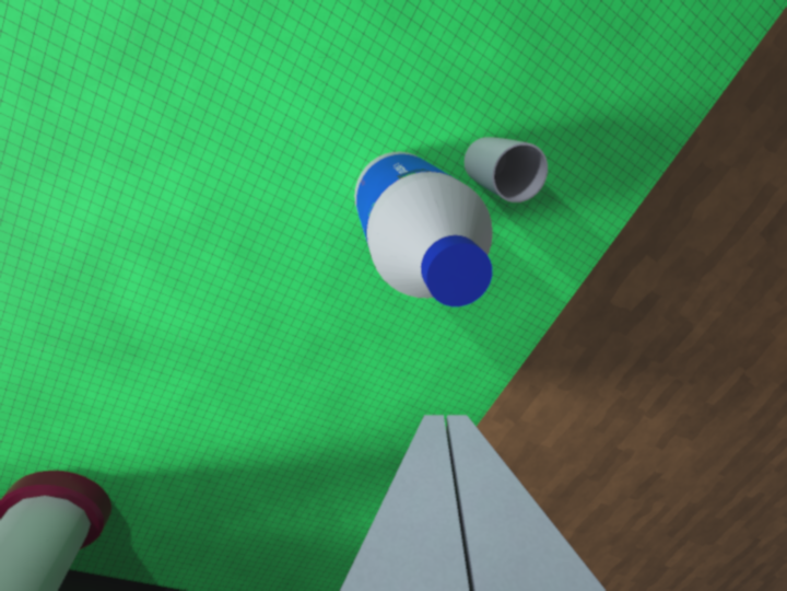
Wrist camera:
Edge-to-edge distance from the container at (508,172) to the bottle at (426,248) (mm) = 22
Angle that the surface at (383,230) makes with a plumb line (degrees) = 32
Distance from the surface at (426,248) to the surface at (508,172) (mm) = 172
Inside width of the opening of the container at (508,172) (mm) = 35
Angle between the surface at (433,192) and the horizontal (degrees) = 58
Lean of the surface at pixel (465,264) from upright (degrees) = 90
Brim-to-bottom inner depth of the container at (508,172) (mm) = 66
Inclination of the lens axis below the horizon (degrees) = 64
